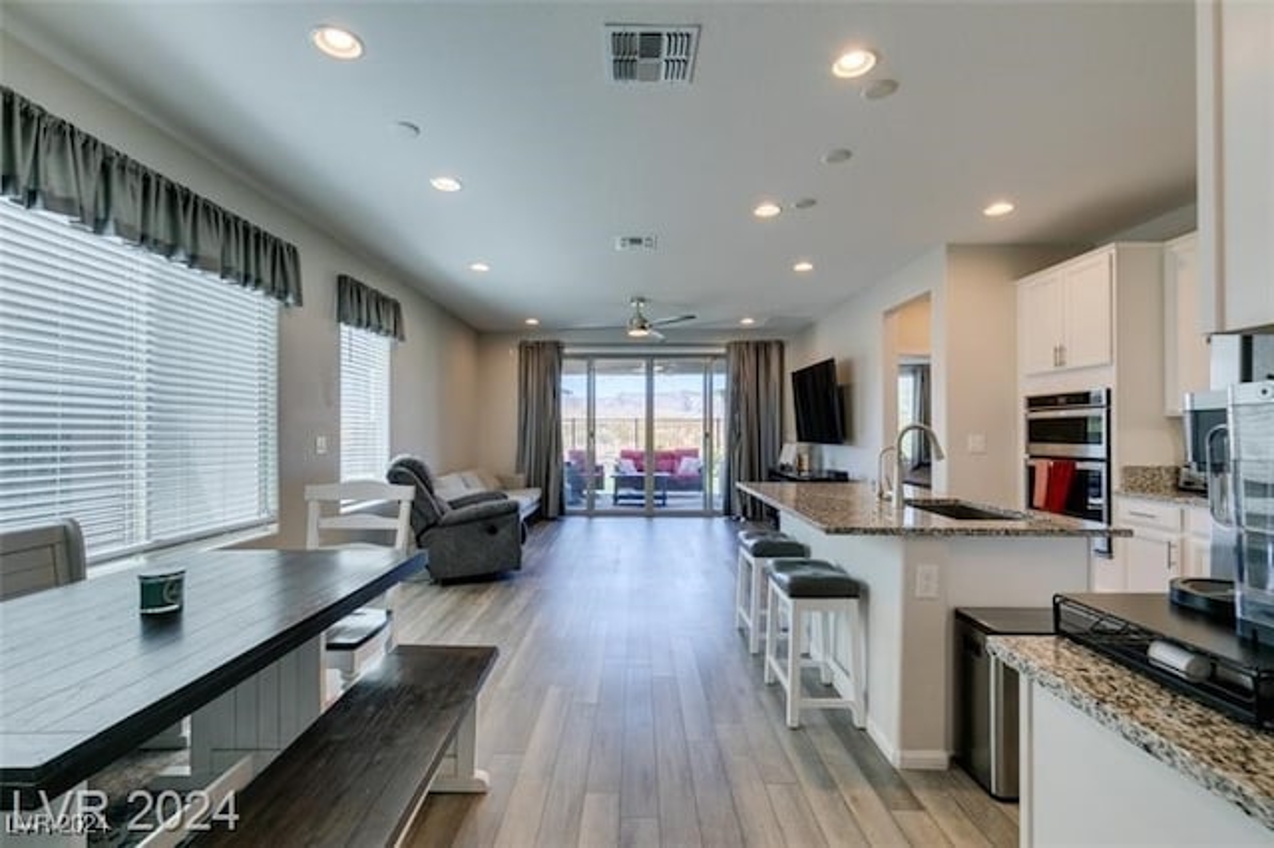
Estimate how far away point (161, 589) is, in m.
1.48
